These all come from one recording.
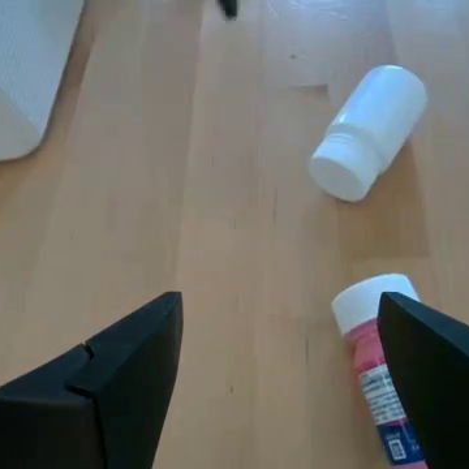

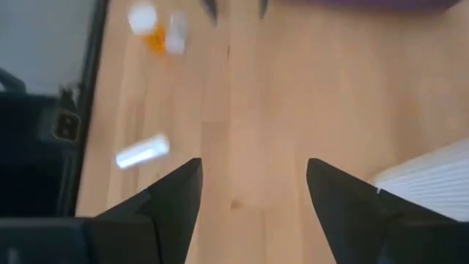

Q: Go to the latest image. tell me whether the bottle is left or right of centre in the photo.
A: Left
